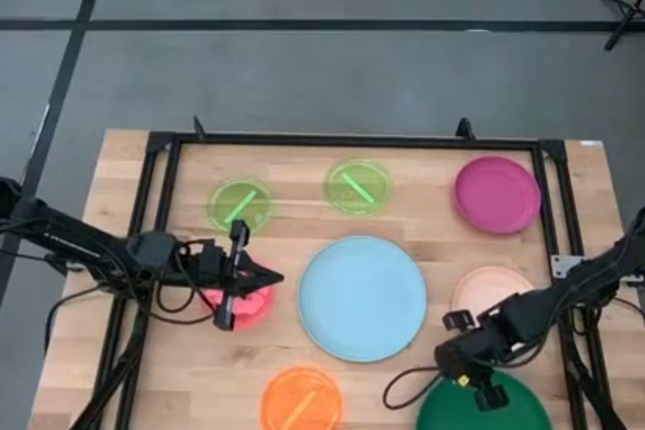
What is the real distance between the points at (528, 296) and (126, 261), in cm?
63.6
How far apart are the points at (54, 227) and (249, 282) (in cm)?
30.6
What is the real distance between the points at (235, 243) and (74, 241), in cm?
24.6
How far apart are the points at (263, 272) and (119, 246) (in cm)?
24.0
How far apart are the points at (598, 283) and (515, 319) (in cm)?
12.5
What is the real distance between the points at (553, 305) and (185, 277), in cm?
57.1
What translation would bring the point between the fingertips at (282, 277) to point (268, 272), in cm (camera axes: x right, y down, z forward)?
-2.3, -0.8, -0.5
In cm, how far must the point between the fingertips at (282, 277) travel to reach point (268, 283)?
2.6
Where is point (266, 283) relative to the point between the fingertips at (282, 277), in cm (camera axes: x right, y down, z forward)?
-2.6, 1.0, 0.0
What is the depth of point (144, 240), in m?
0.763
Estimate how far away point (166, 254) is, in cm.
74.8
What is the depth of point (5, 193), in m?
0.768
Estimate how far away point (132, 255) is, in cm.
82.5
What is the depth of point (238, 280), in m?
0.802
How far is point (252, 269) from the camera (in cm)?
82.2
